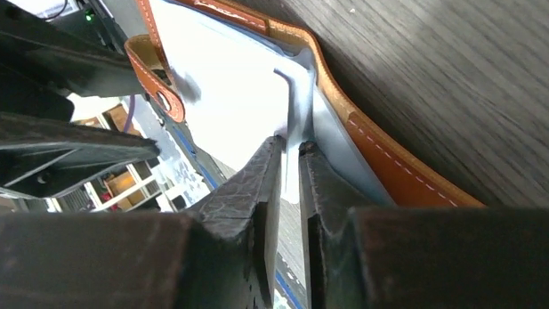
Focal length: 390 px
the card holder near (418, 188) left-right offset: Right by 33 mm
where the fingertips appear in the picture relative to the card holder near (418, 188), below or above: Above
